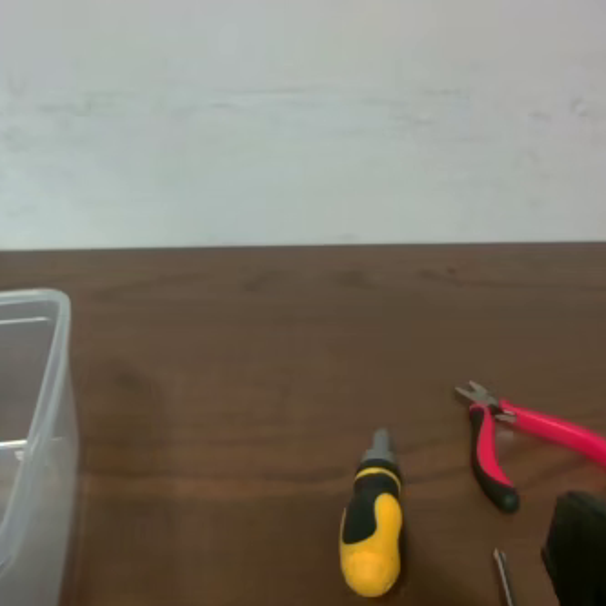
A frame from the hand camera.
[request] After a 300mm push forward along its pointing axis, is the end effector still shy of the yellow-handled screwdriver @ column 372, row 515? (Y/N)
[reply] N.
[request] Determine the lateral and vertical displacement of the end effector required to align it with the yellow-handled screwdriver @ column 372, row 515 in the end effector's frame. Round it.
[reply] Right: 5cm, down: 12cm.
